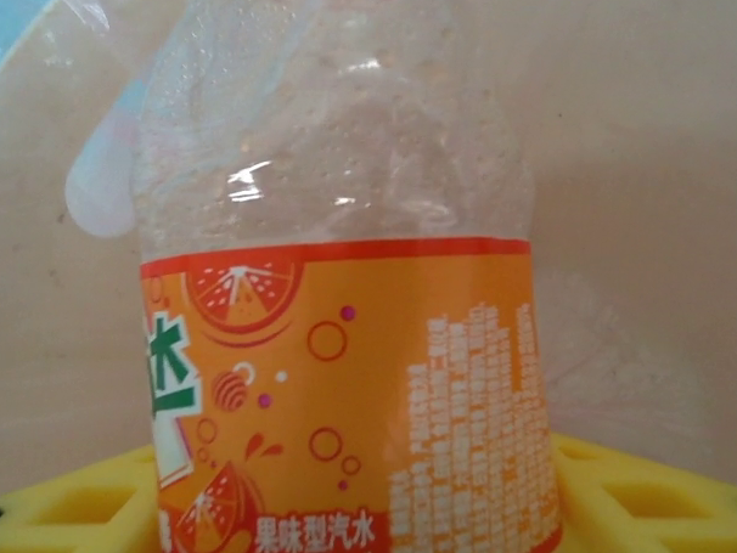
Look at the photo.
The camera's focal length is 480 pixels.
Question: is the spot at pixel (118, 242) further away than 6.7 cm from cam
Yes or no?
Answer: yes

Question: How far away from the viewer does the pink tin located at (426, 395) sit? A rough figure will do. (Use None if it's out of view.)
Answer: None

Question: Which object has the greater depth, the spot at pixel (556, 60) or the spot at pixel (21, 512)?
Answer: the spot at pixel (556, 60)

